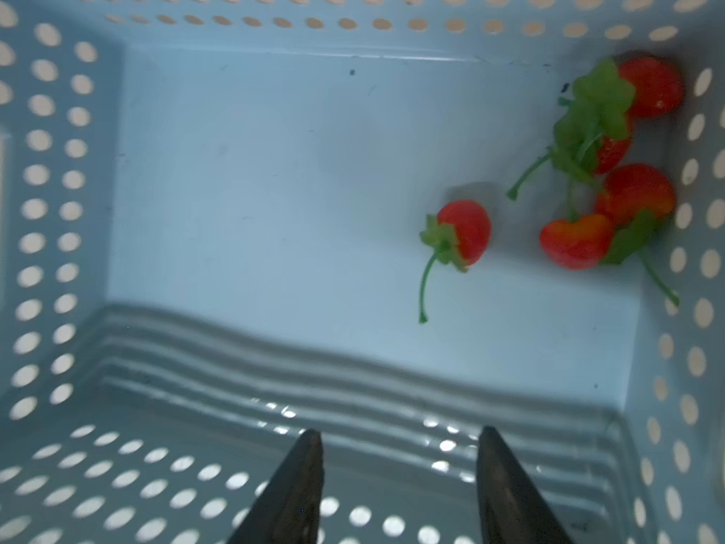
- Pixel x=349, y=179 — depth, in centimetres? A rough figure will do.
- That's 18 cm.
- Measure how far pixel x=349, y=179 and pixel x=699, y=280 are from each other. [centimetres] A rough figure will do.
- Estimated: 14 cm.
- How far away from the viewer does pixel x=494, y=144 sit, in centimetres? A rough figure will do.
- Estimated at 16 cm.
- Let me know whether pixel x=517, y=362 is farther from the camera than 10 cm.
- Yes
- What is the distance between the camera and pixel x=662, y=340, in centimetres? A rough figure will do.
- 13 cm.
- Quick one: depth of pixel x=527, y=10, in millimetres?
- It's roughly 121 mm from the lens.
